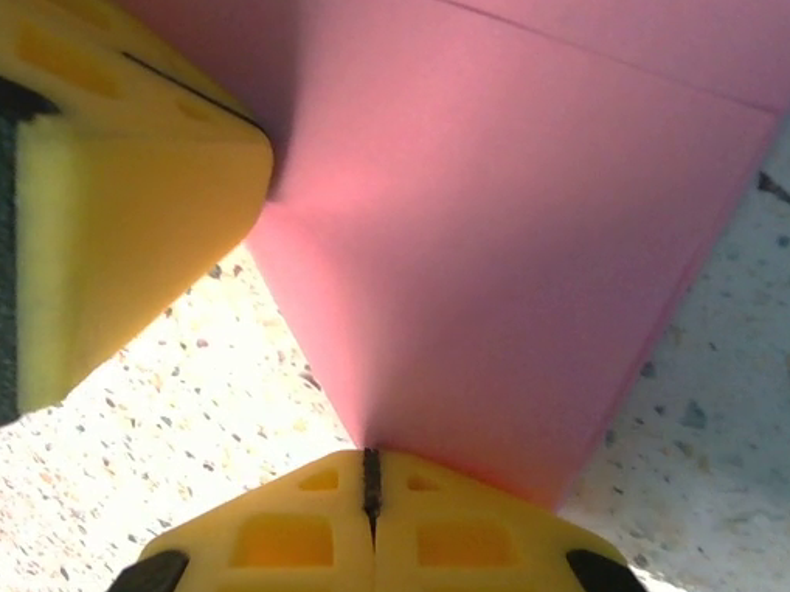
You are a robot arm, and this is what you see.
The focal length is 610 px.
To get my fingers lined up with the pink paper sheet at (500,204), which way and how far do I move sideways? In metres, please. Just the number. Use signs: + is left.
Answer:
-0.014
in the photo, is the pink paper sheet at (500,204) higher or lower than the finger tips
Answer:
higher
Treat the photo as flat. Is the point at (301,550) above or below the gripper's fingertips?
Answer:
below
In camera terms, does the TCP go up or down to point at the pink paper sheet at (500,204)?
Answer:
up
